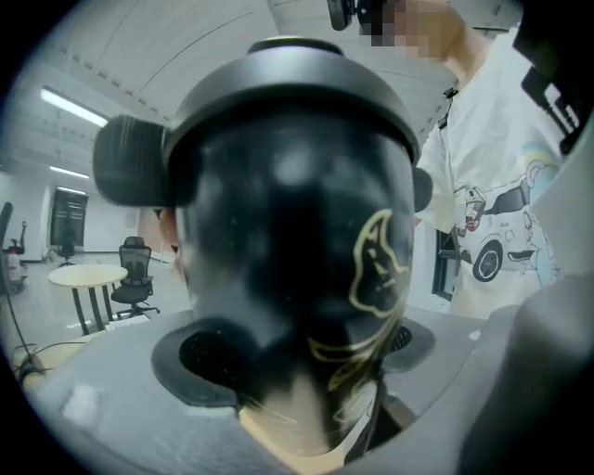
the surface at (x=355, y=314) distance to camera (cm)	10.1
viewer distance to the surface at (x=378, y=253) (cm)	10.3
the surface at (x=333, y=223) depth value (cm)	9.6
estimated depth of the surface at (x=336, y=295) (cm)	9.9
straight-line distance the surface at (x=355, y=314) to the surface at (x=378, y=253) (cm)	5.3
